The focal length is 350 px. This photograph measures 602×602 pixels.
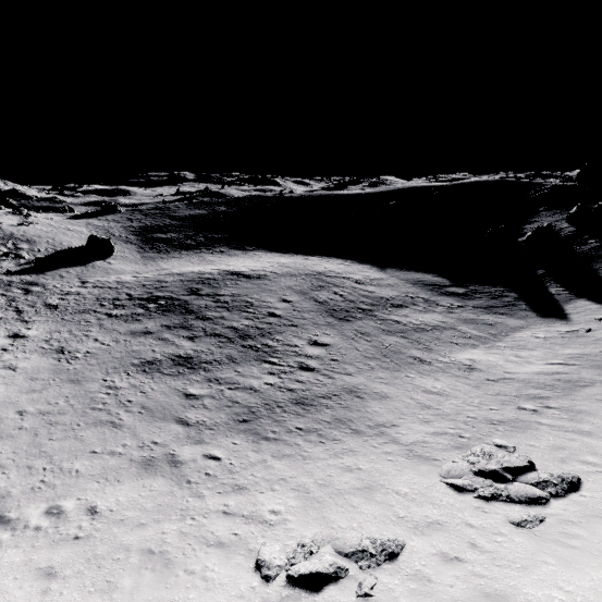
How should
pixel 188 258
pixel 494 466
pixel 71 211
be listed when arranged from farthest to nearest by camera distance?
pixel 71 211 > pixel 188 258 > pixel 494 466

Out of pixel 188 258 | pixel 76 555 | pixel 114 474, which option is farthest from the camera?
pixel 188 258

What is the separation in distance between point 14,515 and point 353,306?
74.5 ft

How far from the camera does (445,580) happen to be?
714cm

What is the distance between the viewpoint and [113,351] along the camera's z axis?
2152 cm

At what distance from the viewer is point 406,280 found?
35699 millimetres

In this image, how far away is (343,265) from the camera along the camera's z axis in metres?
41.6

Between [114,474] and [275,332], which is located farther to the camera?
[275,332]

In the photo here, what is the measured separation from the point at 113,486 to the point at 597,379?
65.6ft

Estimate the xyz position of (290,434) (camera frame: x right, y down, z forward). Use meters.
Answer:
(-0.42, 5.45, 13.96)

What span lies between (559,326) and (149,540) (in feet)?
83.4

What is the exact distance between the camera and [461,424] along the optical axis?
13825 mm

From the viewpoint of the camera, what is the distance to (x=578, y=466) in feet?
34.0

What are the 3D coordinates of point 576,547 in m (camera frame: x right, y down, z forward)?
(6.12, 5.48, 7.32)

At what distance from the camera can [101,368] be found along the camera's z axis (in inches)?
768

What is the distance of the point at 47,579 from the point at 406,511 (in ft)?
28.7

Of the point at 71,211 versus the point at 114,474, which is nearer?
the point at 114,474

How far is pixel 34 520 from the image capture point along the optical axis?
32.2 feet

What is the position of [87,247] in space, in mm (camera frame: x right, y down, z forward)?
(-26412, -6510, 44622)

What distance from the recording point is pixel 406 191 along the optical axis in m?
68.2

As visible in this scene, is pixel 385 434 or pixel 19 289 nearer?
pixel 385 434

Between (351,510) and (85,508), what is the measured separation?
7752 millimetres

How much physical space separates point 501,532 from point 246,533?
6423 millimetres
